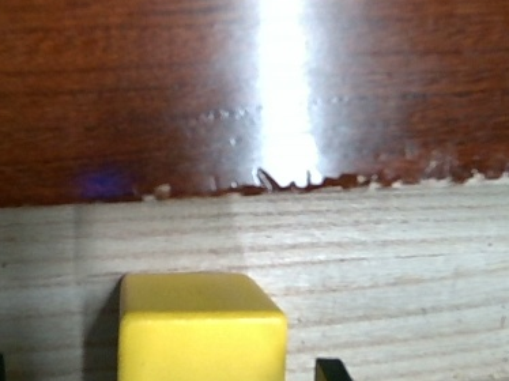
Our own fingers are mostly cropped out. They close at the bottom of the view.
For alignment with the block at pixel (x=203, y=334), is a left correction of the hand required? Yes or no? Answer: No.
